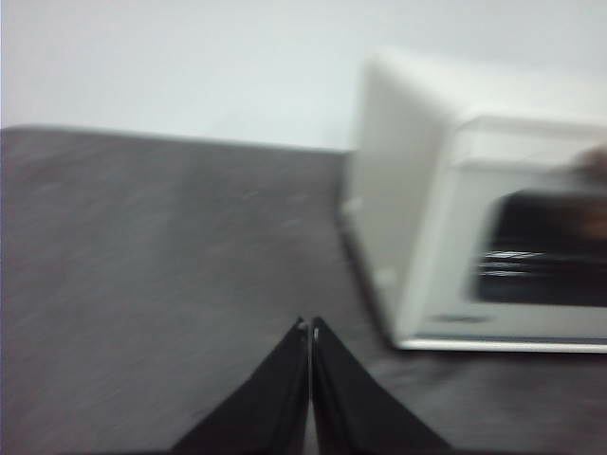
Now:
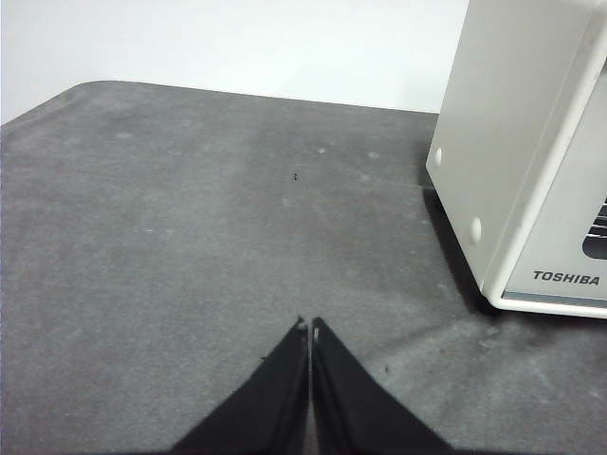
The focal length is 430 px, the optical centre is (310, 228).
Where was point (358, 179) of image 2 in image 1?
[284, 223]
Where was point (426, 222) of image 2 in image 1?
[346, 263]
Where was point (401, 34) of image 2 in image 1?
[319, 81]
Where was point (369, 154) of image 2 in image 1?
[292, 197]
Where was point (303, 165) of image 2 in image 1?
[233, 211]
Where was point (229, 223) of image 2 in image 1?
[162, 278]
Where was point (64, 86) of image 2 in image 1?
out of view
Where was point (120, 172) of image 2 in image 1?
[45, 230]
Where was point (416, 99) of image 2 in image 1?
[337, 138]
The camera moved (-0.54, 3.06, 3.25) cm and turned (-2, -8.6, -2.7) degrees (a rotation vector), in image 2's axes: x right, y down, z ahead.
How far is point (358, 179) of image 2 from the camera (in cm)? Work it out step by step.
Same point in image 1: (284, 223)
Lens distortion: small
Without the rotation = (284, 223) rotated by (2, 8.6, 2.7) degrees = (349, 208)
Parallax in y = 208 - 179 = 29 px
Pixels from centre = 208 - 228 = -20 px
Depth = (focal length * move down - pixels from centre * move ahead) / parallax = (430 * 3.06 - (-20) * 3.25) / 29 = (1315.8 - (-65)) / 29 = 1380.8 / 29 = 47.6 cm
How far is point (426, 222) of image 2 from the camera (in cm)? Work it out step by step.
Same point in image 1: (346, 263)
Lens distortion: small
Without the rotation = (346, 263) rotated by (2, 8.6, 2.7) degrees = (411, 252)
Parallax in y = 252 - 222 = 30 px
Pixels from centre = 252 - 228 = 24 px
Depth = (focal length * move down - pixels from centre * move ahead) / parallax = (430 * 3.06 - 24 * 3.25) / 30 = (1315.8 - 78) / 30 = 1237.8 / 30 = 41.3 cm
